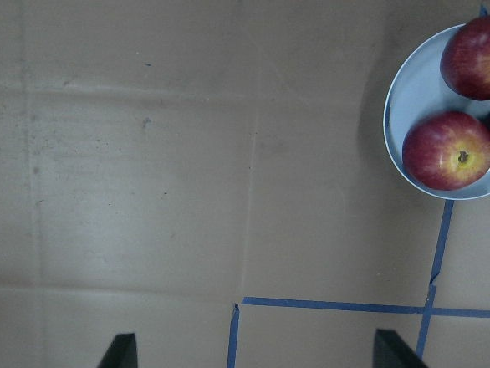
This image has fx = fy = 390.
Is the plate located at (420, 94) located at a straight-line distance greater than 19 centimeters from the gripper's fingertips?

Yes.

gripper left or right of the apple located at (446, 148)?

Left.

Considering only down and up in the image, which one backs the gripper off from the apple?

Down.

